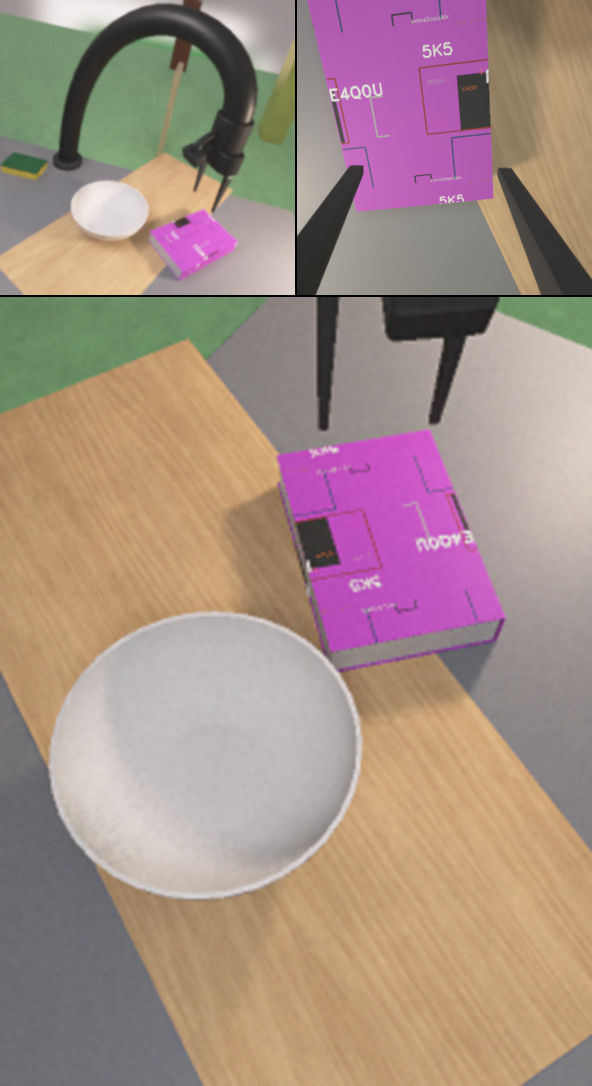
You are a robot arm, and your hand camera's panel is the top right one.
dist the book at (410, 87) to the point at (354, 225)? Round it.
17 cm
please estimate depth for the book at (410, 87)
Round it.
23 cm
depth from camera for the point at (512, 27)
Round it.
25 cm
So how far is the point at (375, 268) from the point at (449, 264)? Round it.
8 cm
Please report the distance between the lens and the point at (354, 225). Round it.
32 cm
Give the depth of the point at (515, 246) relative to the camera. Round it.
34 cm
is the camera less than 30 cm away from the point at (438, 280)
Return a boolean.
false
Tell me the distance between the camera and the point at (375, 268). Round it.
34 cm
